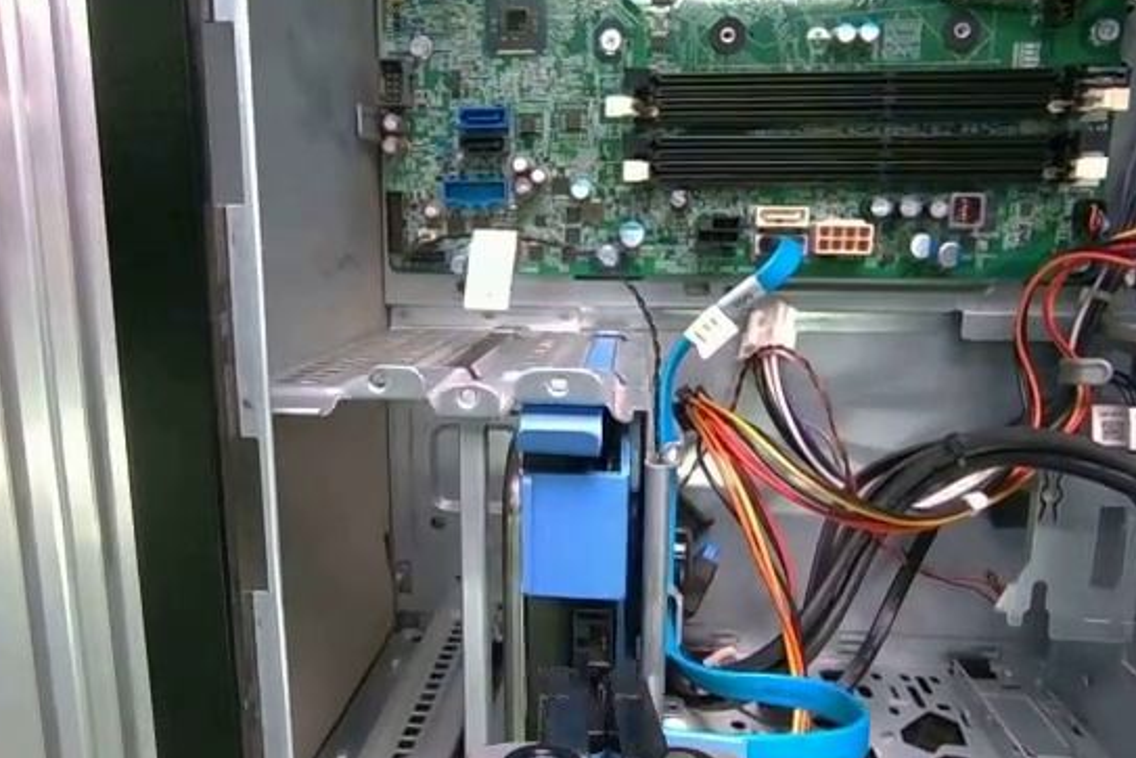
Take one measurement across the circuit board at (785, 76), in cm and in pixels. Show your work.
Physical span ≈ 22.9 cm
Edge pixels: (383, 76), (1084, 76)
Apparent span = 1084 - 383 = 701 px
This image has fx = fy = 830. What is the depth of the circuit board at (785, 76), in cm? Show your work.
Distance = focal length · physical span / apparent span = 830 · 22.9 / 701 = 27.1 cm
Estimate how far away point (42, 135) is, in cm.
33.6
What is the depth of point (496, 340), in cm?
27.0
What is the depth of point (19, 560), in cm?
37.2
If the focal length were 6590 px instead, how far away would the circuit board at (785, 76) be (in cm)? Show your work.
Distance = focal length · physical span / apparent span = 6590 · 22.9 / 701 = 215.3 cm
